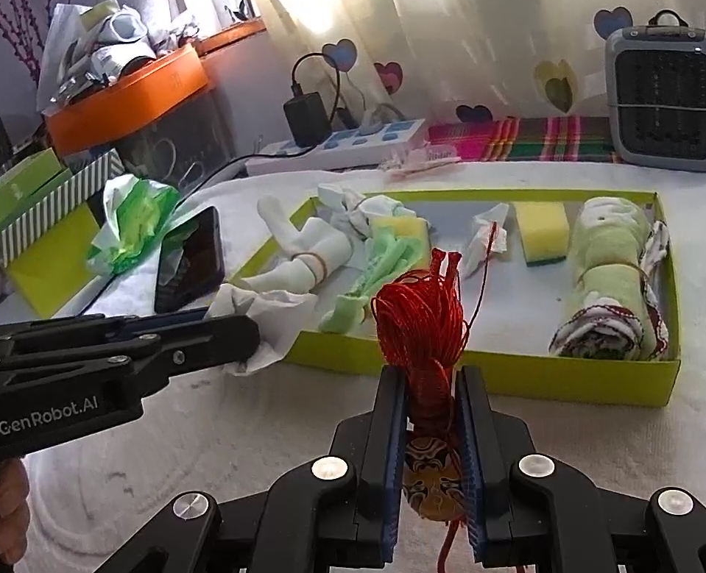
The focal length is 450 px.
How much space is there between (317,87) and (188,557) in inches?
23.59

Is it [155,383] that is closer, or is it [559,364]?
[155,383]

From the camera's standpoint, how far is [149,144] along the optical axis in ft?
2.089

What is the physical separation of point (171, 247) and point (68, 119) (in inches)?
13.95

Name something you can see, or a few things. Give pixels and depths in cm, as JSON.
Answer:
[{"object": "red tassel ornament", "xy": [422, 317], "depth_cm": 11.4}]

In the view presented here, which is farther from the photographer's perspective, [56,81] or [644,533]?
[56,81]

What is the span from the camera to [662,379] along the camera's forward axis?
0.159m

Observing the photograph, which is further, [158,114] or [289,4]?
[158,114]

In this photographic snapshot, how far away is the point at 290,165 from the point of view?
577 mm

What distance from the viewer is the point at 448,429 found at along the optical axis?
0.114 m

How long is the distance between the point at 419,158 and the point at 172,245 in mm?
285

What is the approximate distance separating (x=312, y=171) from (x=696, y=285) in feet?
1.421

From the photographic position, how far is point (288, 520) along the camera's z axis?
69mm

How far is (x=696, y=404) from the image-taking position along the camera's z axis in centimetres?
16.3

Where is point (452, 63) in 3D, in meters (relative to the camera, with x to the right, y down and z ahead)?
(0.114, -0.273, 0.496)

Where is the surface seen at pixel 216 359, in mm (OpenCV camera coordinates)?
(-54, 28, 170)

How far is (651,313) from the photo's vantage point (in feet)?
0.576

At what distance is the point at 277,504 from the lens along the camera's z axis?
0.072 meters
